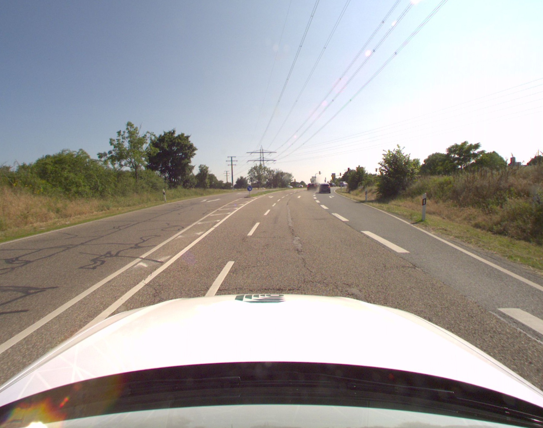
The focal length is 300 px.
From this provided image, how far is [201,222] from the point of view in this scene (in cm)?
1204

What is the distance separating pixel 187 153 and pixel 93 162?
1819 centimetres

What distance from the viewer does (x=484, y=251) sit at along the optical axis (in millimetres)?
6974

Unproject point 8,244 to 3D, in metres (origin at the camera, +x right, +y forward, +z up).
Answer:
(-7.13, 7.78, -0.81)

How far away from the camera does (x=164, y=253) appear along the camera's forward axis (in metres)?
6.71

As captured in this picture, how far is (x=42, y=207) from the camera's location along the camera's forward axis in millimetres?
14046

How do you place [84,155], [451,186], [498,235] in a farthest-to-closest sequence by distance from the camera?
[84,155]
[451,186]
[498,235]

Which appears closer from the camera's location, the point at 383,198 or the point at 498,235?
the point at 498,235

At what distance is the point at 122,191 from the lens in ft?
78.6

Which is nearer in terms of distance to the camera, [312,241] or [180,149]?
[312,241]

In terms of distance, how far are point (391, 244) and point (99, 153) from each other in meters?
26.2

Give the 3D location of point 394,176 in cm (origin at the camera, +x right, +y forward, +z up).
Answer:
(1052, 2624, 334)

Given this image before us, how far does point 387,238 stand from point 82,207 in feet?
54.2

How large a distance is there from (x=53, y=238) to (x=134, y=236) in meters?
2.39

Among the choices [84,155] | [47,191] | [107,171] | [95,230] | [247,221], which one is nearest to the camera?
[95,230]

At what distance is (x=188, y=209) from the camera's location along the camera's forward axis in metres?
18.7

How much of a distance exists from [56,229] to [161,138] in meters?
29.0

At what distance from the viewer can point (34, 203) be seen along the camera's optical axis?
13967 mm

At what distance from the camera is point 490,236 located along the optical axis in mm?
9217

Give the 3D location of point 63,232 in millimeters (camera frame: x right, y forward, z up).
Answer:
(-6990, 9690, -609)

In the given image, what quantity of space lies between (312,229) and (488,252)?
475 cm

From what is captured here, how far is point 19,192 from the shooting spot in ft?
45.5

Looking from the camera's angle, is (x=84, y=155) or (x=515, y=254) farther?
(x=84, y=155)
